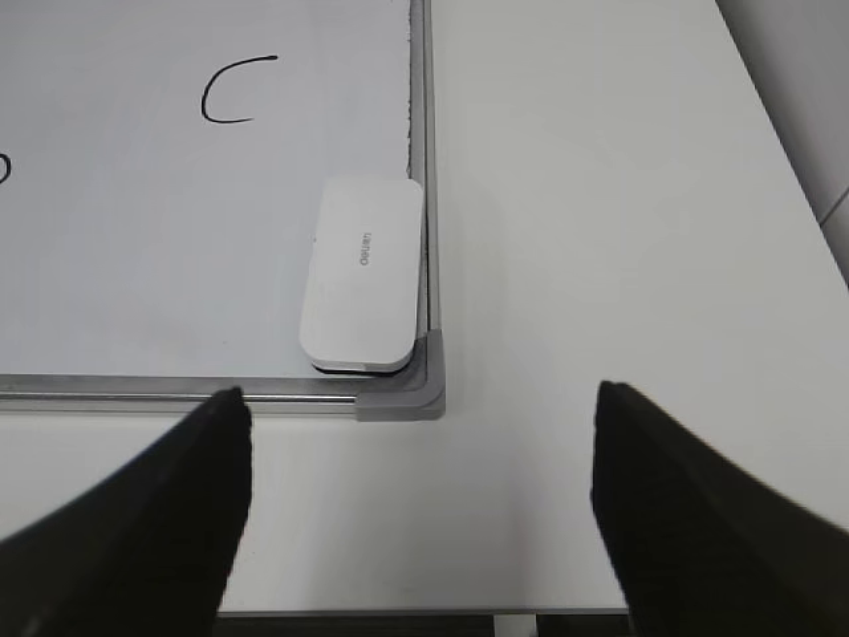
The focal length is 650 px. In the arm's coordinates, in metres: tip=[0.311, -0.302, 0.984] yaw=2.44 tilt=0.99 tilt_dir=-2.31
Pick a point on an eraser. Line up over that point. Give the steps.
Eraser: at (361, 274)
Where the gripper would land: (389, 595)
Gap right in the image ≈ -0.019 m
Gap up in the image ≈ 0.166 m
Image right, in the arm's axes = (cos(yaw), sin(yaw)) = (cos(2.44), sin(2.44)) = (-0.764, 0.645)
Image up, in the arm's axes = (-sin(yaw), cos(yaw)) = (-0.645, -0.764)
Move = gap right × image right + gap up × image up = -0.019 × (-0.764, 0.645) + 0.166 × (-0.645, -0.764) = (-0.093, -0.139) m
Target = tip + move = (0.311, -0.302) + (-0.093, -0.139) = (0.218, -0.441) m
Distance to move = √((-0.093)² + (-0.139)²) = 0.167 m
Lined up before the move (within 0.02 m)? 0.167 ≥ 0.02, so no
